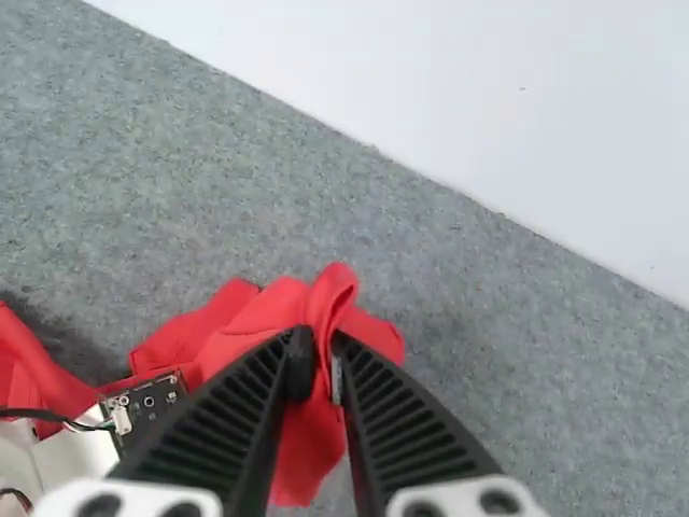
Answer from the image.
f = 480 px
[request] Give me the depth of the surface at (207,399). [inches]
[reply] around 3.8 inches
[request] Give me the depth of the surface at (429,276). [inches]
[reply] around 16.9 inches
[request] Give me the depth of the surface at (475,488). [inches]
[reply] around 3.0 inches
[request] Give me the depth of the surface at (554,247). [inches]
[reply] around 19.2 inches
